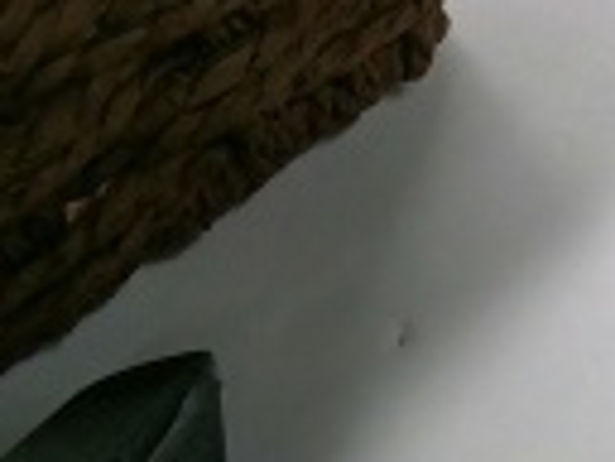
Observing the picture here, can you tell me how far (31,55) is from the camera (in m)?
0.096

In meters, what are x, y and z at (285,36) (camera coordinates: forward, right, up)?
(0.109, -0.002, 0.019)

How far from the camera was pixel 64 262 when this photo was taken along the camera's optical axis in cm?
10.7

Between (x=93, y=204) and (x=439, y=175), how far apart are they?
0.127 ft

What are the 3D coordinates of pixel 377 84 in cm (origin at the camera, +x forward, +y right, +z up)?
(12.4, 0.9, 1.7)

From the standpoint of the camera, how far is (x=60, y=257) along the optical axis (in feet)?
0.350

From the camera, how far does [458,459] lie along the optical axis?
0.337 ft

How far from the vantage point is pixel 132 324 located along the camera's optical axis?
0.118 meters

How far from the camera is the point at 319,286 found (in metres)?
0.117

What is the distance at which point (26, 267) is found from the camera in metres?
0.106

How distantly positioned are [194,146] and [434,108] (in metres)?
0.032

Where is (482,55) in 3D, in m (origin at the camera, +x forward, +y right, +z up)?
(0.132, 0.022, 0.022)

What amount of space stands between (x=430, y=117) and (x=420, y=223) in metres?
0.015

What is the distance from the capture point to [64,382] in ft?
0.378

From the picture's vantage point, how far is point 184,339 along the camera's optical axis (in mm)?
116
